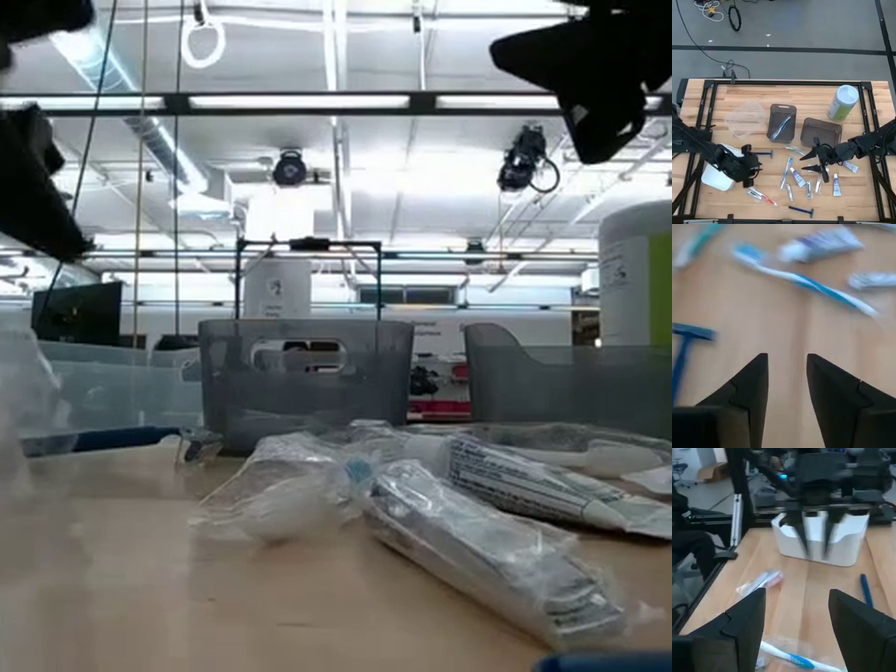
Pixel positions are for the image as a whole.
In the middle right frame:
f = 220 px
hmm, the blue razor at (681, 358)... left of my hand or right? left
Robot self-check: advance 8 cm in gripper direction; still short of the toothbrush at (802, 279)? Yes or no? yes
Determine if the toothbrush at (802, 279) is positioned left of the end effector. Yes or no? no
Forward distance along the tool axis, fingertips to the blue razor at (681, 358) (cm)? about 7.6 cm
